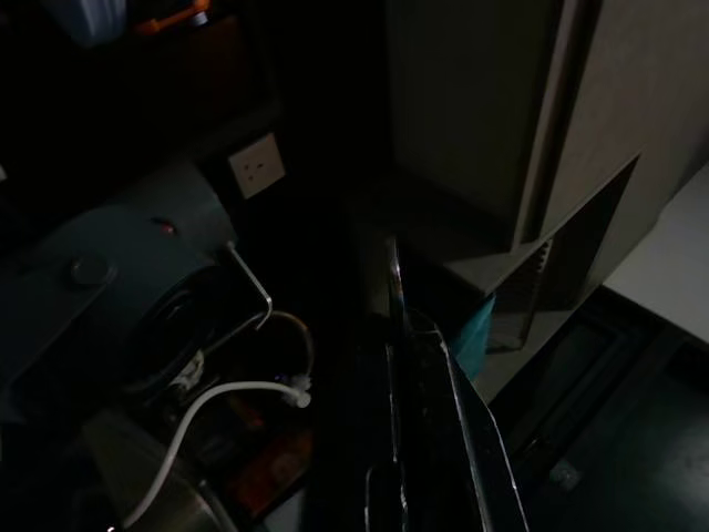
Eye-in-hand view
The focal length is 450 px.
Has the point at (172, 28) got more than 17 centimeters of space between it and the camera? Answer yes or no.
yes
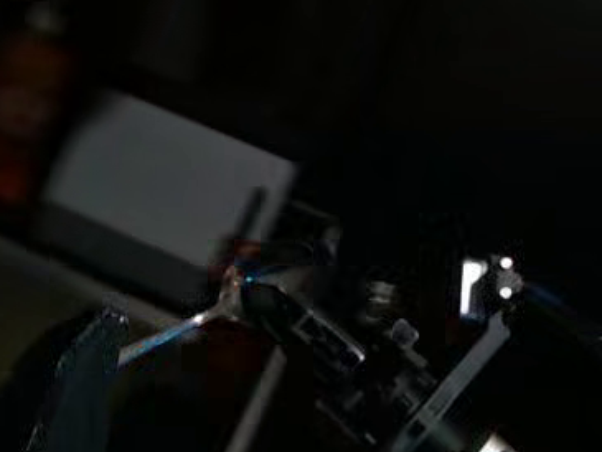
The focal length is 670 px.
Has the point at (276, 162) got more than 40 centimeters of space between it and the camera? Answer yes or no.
yes
